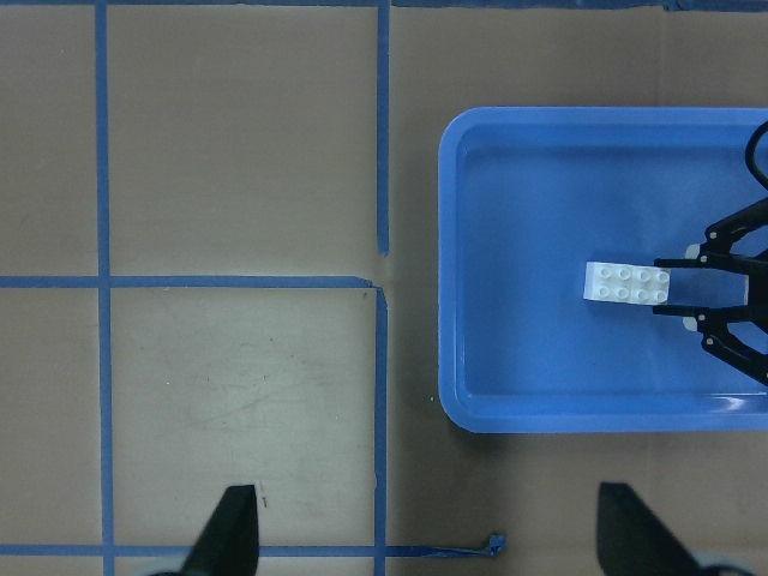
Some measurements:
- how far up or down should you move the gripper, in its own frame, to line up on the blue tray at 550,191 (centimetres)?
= 10.6 up
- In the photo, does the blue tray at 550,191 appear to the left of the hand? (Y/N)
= N.
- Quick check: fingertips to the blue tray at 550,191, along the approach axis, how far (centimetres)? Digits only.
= 33.5
